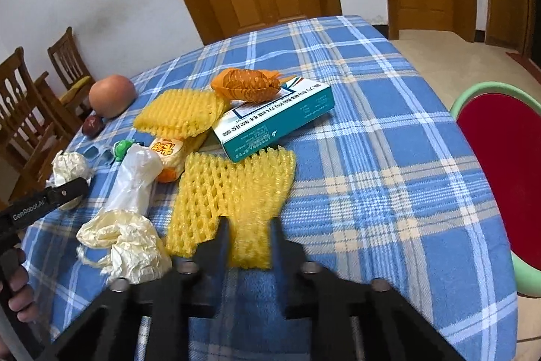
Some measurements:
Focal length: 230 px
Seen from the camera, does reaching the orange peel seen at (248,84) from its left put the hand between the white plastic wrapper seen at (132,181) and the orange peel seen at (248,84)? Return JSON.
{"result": "yes"}
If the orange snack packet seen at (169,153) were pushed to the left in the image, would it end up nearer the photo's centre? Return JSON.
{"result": "no"}
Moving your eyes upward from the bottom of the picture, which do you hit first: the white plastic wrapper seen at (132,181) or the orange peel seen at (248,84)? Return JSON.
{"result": "the white plastic wrapper"}
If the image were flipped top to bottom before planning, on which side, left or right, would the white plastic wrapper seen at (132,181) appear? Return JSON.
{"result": "left"}
